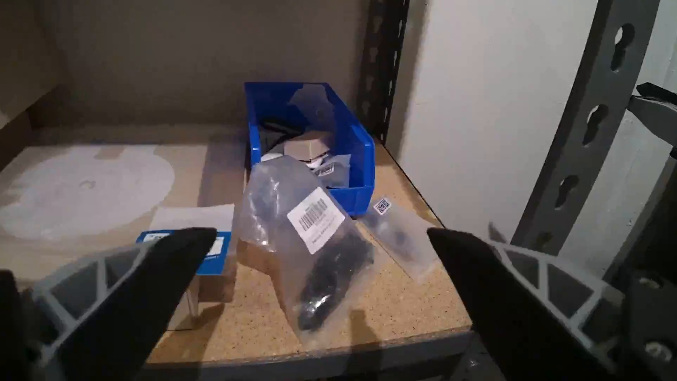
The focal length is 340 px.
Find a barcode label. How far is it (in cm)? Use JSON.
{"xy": [315, 249], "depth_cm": 21.3}
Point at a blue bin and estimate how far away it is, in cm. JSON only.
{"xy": [355, 187], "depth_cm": 31.4}
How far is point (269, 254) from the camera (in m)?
0.264
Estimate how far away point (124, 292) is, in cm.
7.0
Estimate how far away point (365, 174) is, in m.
0.297
